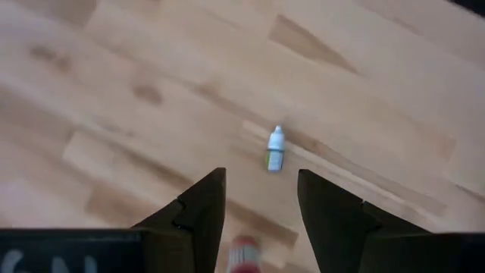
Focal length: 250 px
TCP lateral offset to the bottle located at (276, 137)	right by 2.4 cm
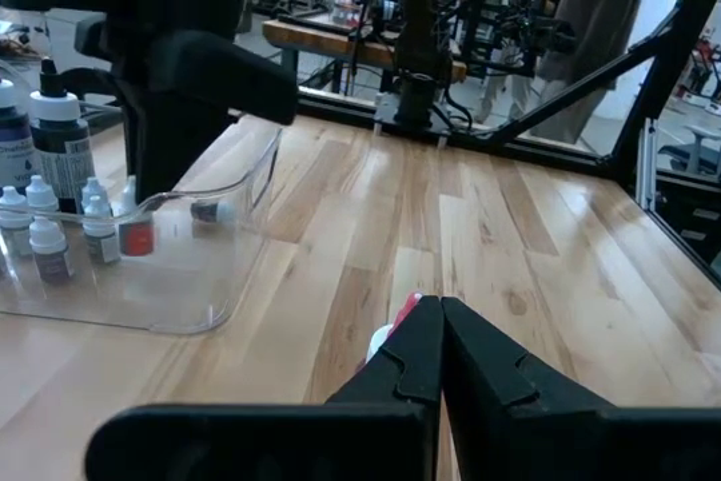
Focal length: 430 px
TCP lateral offset to the small bottle located at (48, 242)	left by 22.3 cm
